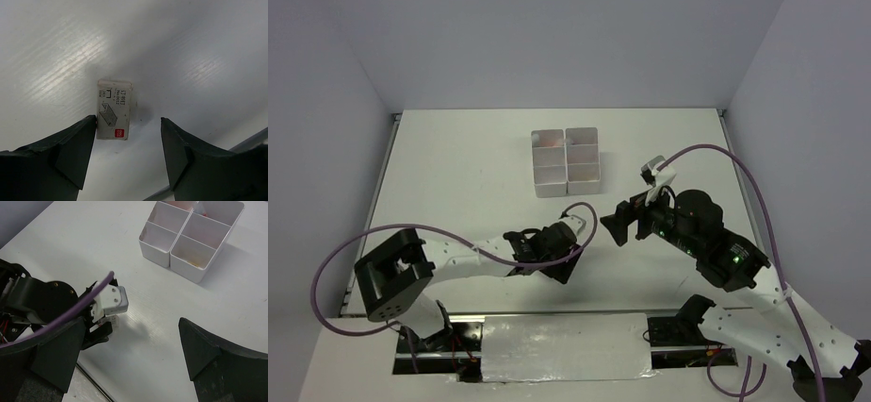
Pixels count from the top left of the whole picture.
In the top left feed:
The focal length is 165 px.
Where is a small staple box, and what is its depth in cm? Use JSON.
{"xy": [113, 110], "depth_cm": 14.5}
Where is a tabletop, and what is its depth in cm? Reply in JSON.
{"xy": [188, 54], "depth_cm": 15.0}
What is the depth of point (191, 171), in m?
0.070
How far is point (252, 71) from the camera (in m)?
0.161
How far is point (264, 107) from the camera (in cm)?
17.6
